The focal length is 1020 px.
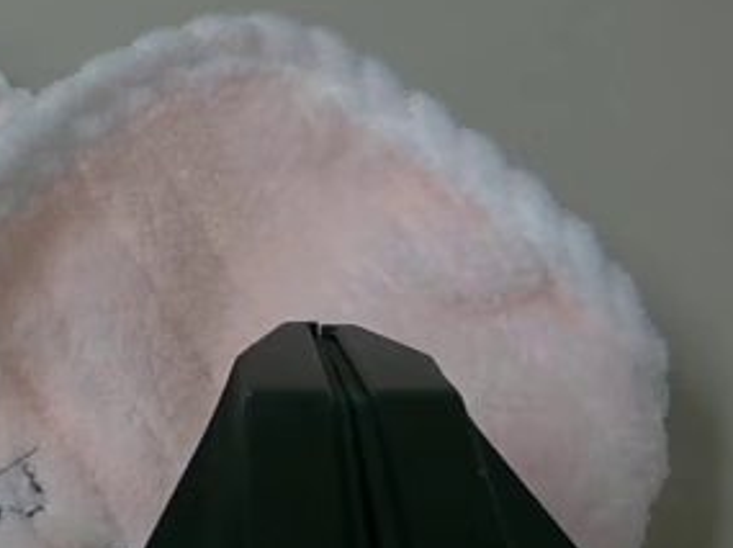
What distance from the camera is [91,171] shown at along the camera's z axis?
11.4 cm

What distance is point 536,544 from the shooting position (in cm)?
6.9

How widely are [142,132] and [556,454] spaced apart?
58 millimetres

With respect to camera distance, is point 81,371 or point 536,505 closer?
point 536,505

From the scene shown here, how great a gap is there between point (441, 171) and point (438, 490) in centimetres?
5.9

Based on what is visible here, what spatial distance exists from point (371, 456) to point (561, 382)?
0.05 meters

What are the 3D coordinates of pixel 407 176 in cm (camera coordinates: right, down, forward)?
(0.5, -1.2, 12.2)

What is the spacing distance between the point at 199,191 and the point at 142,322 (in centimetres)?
1.7

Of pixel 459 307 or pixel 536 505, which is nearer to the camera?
pixel 536 505

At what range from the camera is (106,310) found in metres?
0.12

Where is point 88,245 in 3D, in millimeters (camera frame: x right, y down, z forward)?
(-32, -3, 115)

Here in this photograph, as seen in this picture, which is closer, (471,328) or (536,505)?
(536,505)

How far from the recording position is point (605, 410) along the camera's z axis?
11.5cm

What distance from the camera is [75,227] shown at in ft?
0.38

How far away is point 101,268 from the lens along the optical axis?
0.12 metres

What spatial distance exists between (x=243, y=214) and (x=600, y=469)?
49 millimetres

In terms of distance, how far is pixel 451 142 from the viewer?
123mm

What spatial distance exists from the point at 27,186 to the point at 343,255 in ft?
0.12

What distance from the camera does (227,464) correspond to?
0.227ft

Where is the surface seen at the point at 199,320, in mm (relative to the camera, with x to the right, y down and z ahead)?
(-20, 5, 118)

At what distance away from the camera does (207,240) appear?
0.393 ft
